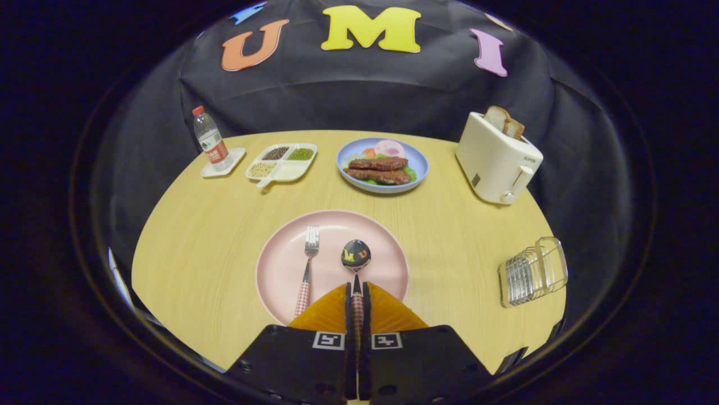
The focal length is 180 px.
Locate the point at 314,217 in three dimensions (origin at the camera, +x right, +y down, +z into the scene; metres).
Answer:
(-0.078, 0.018, 0.274)

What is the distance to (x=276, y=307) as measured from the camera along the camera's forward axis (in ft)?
0.568

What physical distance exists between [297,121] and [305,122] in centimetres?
3.4

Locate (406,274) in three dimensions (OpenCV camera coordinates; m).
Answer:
(0.054, 0.099, 0.213)

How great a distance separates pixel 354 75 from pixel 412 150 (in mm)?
401

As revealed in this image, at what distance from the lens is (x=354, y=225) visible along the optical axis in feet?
0.917

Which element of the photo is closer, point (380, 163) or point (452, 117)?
point (380, 163)

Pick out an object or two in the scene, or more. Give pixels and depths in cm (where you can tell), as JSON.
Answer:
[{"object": "pink plate", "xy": [292, 269], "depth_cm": 22.8}, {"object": "wire cutlery holder", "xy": [532, 271]}, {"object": "white toaster", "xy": [497, 160], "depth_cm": 27.3}, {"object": "water bottle", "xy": [210, 138]}, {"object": "spoon", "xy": [355, 256]}]

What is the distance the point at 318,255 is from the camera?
9.80 inches

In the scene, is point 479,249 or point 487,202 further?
point 487,202

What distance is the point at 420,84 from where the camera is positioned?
48.5 centimetres

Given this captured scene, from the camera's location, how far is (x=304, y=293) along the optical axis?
0.637 ft

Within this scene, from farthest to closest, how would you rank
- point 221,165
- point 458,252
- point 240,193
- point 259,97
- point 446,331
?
1. point 259,97
2. point 221,165
3. point 240,193
4. point 458,252
5. point 446,331

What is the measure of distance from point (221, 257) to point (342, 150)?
0.374 m

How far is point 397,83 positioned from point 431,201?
0.516 meters

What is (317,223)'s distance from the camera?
277mm

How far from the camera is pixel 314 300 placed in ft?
0.655

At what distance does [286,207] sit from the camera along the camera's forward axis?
12.64 inches
